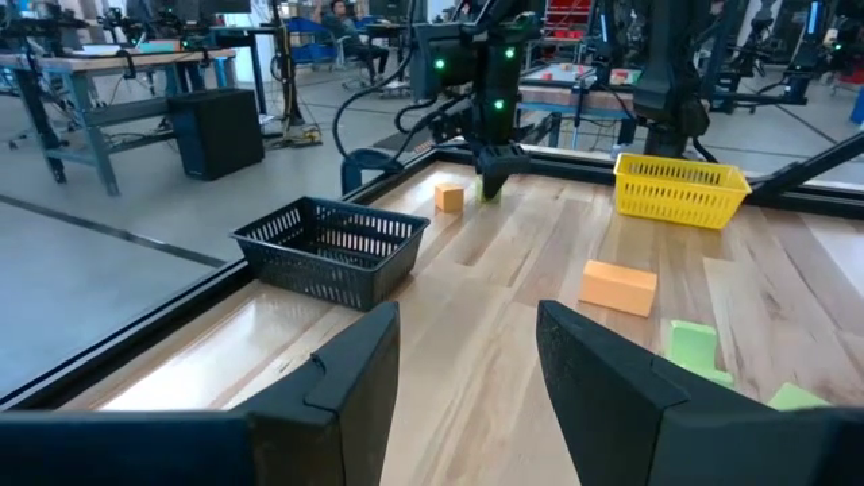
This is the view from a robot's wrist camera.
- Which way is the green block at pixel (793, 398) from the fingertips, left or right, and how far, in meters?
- Right: 0.221 m
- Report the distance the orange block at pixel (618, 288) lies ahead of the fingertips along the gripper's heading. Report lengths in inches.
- Around 9.9 in
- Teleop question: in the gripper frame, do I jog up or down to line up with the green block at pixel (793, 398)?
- Down
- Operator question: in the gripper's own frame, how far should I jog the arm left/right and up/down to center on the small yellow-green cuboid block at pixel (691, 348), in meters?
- Right: 0.176 m and down: 0.122 m
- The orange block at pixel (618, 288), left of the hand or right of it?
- Right
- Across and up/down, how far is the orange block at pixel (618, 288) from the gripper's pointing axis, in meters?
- Right: 0.150 m and down: 0.109 m
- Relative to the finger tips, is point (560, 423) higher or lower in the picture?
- Lower
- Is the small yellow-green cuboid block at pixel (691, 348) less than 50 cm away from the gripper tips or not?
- Yep
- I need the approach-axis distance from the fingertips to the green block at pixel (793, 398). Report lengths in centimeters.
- Around 13.4 cm
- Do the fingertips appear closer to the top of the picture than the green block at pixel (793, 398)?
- Yep
